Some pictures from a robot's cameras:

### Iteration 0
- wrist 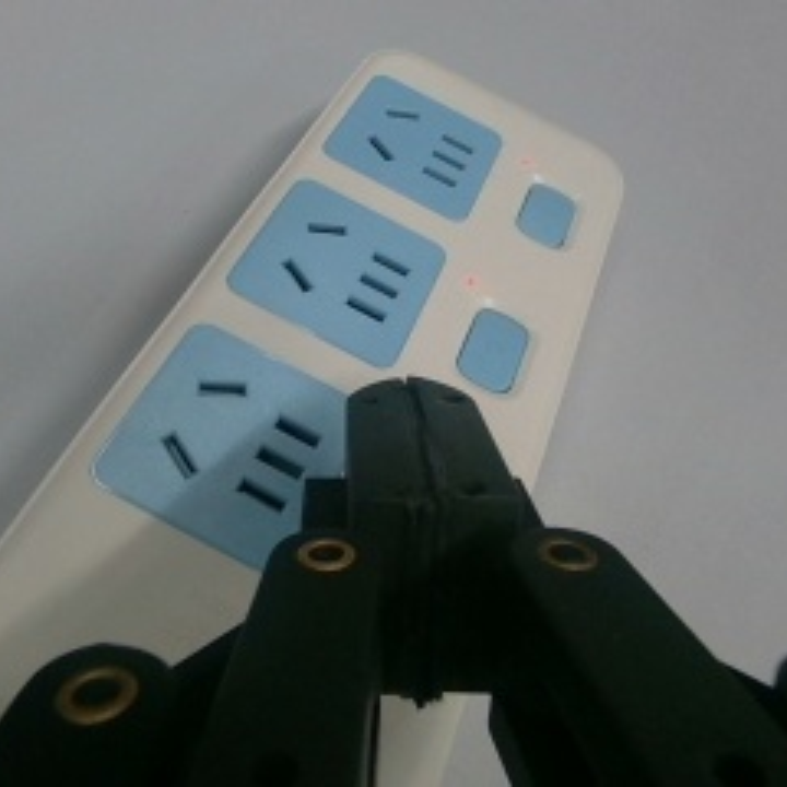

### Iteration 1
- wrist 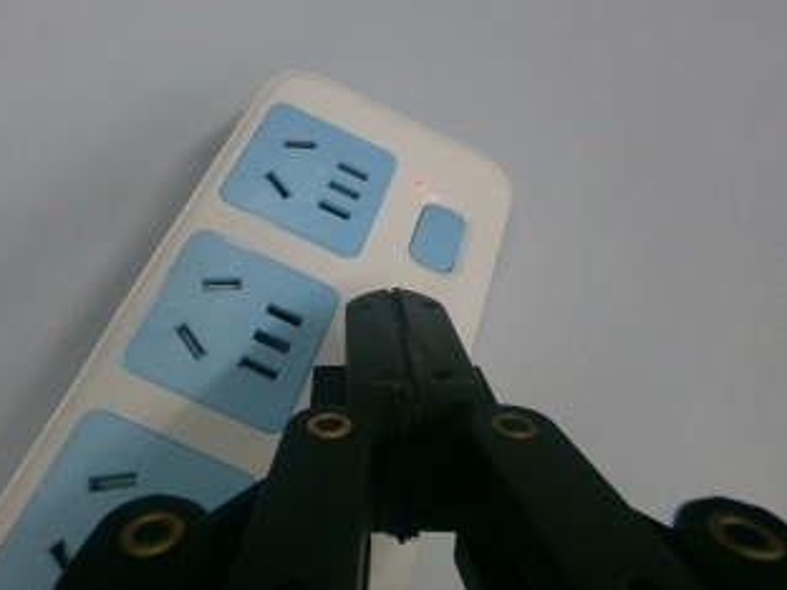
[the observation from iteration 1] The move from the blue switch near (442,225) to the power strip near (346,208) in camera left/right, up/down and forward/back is 2 centimeters left, 0 centimeters up and 1 centimeter back.
